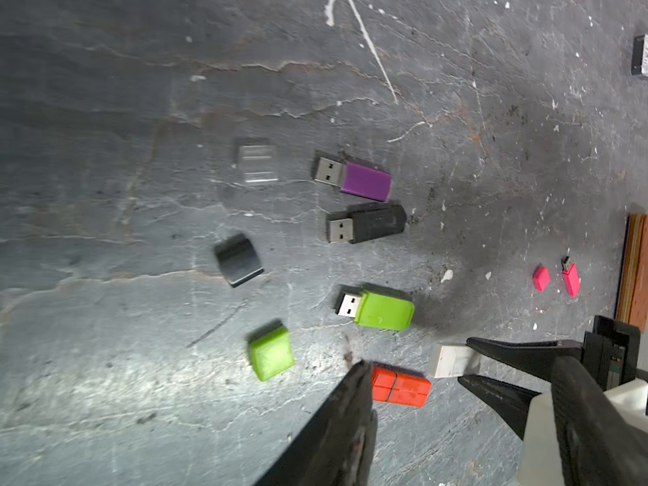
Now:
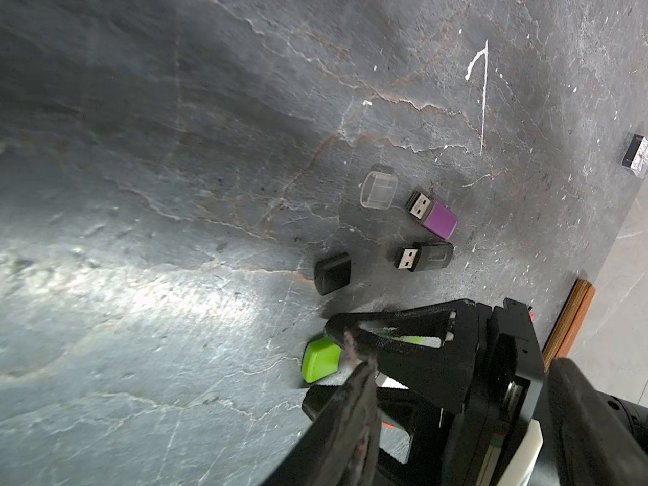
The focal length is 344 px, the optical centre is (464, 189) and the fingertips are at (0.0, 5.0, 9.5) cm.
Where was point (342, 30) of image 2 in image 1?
[120, 9]
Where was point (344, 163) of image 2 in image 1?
[199, 147]
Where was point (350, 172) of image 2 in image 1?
[213, 155]
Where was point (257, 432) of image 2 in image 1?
[228, 443]
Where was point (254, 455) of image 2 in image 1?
[237, 468]
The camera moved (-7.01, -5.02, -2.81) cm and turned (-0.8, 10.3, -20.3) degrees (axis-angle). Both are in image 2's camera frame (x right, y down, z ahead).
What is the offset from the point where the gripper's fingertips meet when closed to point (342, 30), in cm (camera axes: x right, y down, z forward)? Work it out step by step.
Same point in image 1: (120, 9)
Lens distortion: small
With the camera's turn undone = (120, 9) rotated by (0.8, -10.3, 20.3) degrees = (79, -182)
Parallax in x = 79 - 342 = -263 px
Pixels from centre = 79 - 464 = -385 px
Depth = (focal length * move right - pixels from centre * move ahead) / parallax = (344 * (-7.01) - (-385) * (-2.81)) / (-263) = (-2411.44 - 1081.85) / (-263) = -3493.29 / (-263) = 13.3 cm
Right of the camera: about -4.7 cm
Down from the camera: about -5.7 cm
Offset = (right, down, depth) - fingertips = (-4.7, -5.7, 13.3) - (0.0, 5.0, 9.5) = (-4.7, -10.7, 3.8) cm
Between the fingers? no
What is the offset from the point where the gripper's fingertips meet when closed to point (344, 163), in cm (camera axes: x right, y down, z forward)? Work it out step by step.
Same point in image 1: (199, 147)
Lens distortion: small
With the camera's turn undone = (199, 147) rotated by (0.8, -10.3, 20.3) degrees = (124, 17)
Parallax in x = 124 - 344 = -220 px
Pixels from centre = 124 - 464 = -340 px
Depth = (focal length * move right - pixels from centre * move ahead) / parallax = (344 * (-7.01) - (-340) * (-2.81)) / (-220) = (-2411.44 - 955.4) / (-220) = -3366.84 / (-220) = 15.3 cm
Right of the camera = (x - centre x) * depth / focal length = (344 - 464) * 15.3 / 344 = -5.3 cm
Down from the camera = (y - centre y) * depth / focal length = (163 - 189) * 15.3 / 344 = -1.2 cm
Offset = (right, down, depth) - fingertips = (-5.3, -1.2, 15.3) - (0.0, 5.0, 9.5) = (-5.3, -6.2, 5.8) cm
Between the fingers? no
